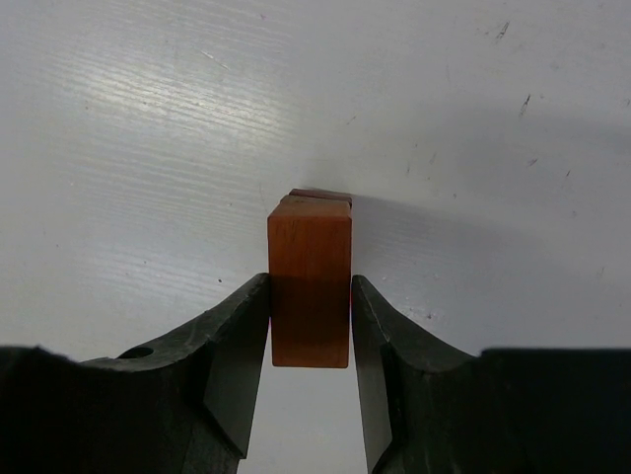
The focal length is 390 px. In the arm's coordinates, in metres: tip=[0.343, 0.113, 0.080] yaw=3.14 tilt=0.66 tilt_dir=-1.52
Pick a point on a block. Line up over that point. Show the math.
Block: pixel (310, 229)
Spot straight below the gripper: (309, 283)
Error right in the image ≈ 0.002 m
Error up in the image ≈ 0.023 m
Image right, in the arm's axes = (cos(yaw), sin(yaw)) = (cos(3.14), sin(3.14)) = (-1.000, 0.002)
Image up, in the arm's axes = (-sin(yaw), cos(yaw)) = (-0.002, -1.000)
Move = error right · image right + error up · image up = 0.002 · (-1.000, 0.002) + 0.023 · (-0.002, -1.000) = (-0.002, -0.023) m
Goal = tip + move = (0.343, 0.113) + (-0.002, -0.023) = (0.341, 0.090) m
Length of the move = √((-0.002)² + (-0.023)²) = 0.023 m
Lined up already (within 0.02 m)? 0.023 ≥ 0.02, so no
